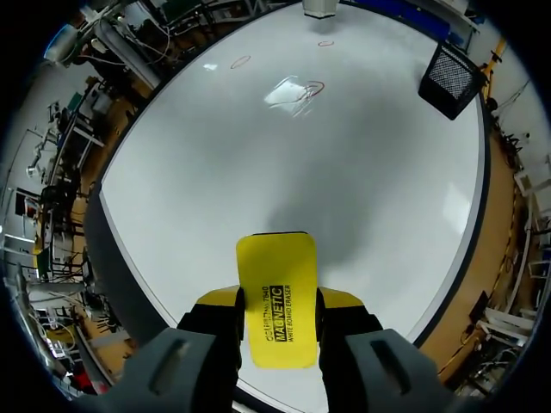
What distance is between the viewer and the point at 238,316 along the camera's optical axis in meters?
0.079

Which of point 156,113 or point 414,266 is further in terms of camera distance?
point 156,113

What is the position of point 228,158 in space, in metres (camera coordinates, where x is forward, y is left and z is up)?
(0.194, 0.058, 0.059)

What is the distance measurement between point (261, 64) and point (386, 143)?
227 mm

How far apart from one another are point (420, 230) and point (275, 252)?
0.499 ft

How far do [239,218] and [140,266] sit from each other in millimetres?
175

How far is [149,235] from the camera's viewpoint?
7.83 inches

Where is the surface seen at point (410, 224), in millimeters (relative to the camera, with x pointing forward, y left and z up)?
(147, -130, -13)

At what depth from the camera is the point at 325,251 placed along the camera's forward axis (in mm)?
159

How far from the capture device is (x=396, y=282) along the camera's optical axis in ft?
0.459

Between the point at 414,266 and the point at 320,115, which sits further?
the point at 320,115

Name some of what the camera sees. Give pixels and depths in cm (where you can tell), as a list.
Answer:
- mesh basket (451, 74)
- eraser (275, 297): 9.5 cm

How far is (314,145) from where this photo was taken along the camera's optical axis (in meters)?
0.179

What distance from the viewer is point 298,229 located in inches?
6.58

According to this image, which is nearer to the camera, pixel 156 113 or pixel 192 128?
pixel 192 128

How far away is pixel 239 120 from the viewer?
8.00 inches

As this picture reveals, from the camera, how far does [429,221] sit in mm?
143

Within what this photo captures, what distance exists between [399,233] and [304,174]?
0.367 feet
